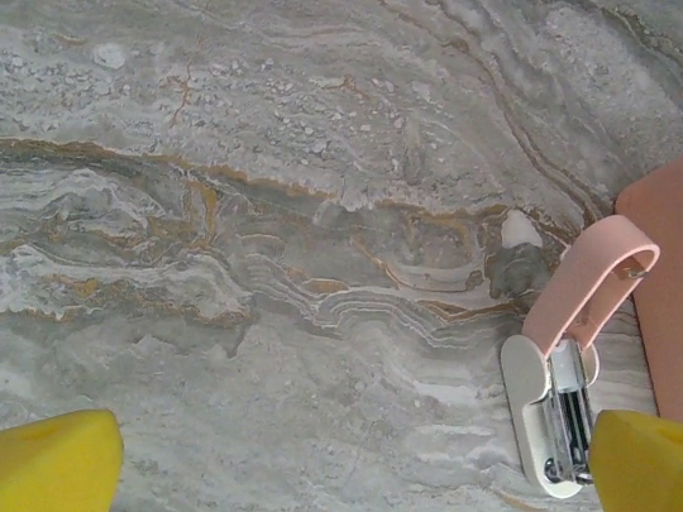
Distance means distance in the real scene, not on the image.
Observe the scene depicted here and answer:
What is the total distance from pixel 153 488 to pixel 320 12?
193mm

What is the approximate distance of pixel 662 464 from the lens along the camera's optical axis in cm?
7.2

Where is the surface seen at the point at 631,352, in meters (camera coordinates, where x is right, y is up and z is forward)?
(0.135, -0.045, 0.227)

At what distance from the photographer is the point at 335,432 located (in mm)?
179

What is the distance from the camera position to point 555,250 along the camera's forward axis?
22.5 centimetres

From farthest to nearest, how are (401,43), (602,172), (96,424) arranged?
(602,172) > (401,43) > (96,424)

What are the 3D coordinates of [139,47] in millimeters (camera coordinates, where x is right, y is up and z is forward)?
(-75, 77, 183)

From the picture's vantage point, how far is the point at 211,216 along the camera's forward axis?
18.0cm

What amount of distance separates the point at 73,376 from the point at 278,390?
66 mm

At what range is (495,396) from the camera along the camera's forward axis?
7.92 inches

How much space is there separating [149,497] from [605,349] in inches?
7.68

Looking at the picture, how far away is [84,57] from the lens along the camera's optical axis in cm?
17.6

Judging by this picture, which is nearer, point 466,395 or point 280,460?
point 280,460

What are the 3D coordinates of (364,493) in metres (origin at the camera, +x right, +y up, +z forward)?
(0.008, -0.085, 0.178)

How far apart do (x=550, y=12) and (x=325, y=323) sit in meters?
0.202

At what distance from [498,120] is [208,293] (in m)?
0.152

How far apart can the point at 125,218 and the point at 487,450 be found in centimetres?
16.2

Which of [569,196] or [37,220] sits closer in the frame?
[37,220]

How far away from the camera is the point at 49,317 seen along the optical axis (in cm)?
15.8

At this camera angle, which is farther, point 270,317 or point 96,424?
point 270,317

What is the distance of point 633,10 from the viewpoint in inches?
10.75

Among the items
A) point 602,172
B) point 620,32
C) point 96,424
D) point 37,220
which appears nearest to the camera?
point 96,424

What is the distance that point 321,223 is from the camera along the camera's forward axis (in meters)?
0.192
